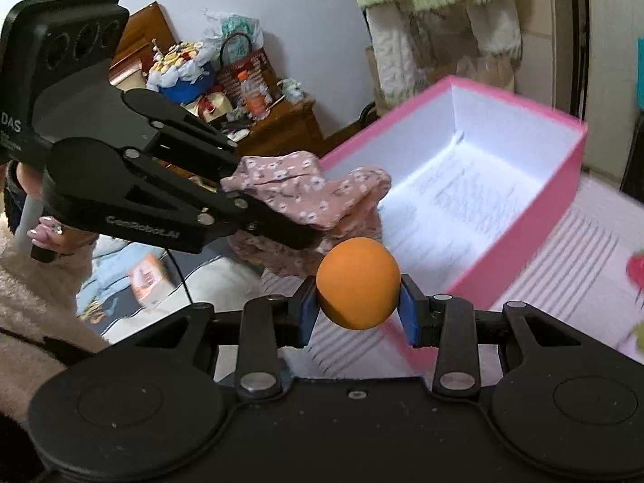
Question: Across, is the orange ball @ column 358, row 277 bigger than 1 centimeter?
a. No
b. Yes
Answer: b. Yes

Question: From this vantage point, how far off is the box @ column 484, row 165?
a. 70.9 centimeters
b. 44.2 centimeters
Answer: b. 44.2 centimeters

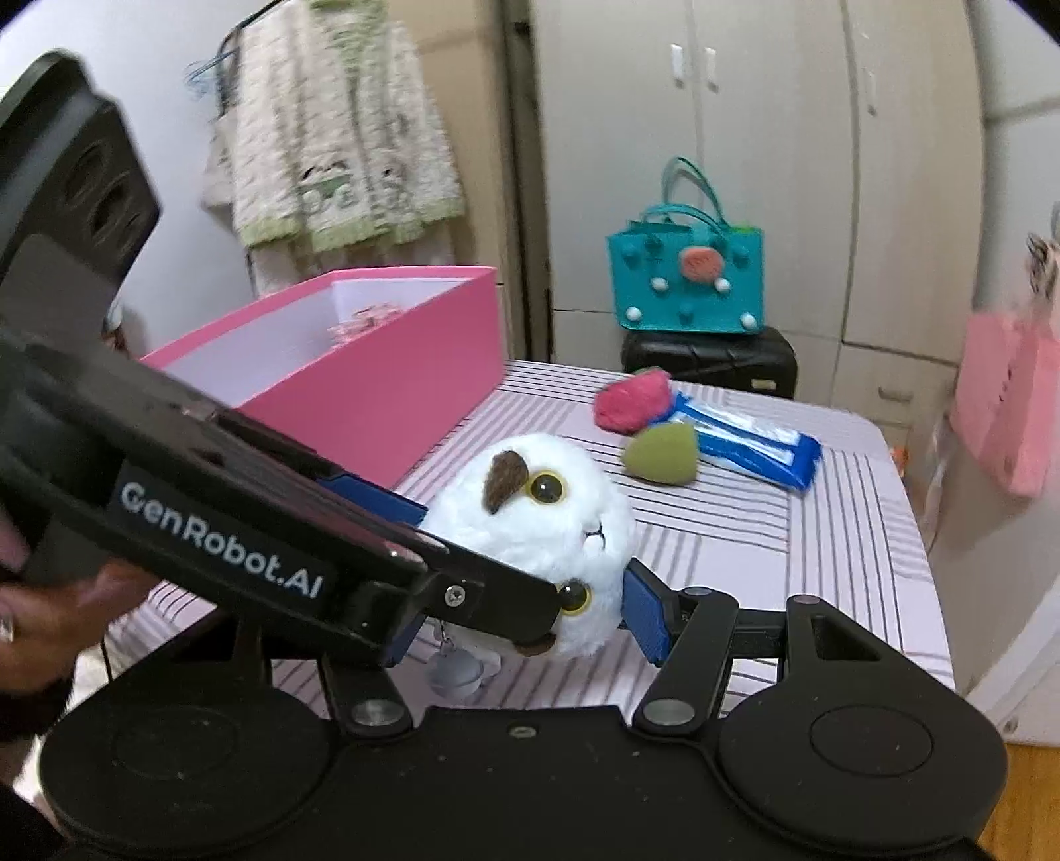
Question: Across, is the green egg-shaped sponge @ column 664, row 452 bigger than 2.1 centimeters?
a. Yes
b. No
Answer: a. Yes

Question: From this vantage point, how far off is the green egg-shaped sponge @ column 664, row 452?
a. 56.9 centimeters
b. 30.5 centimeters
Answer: b. 30.5 centimeters

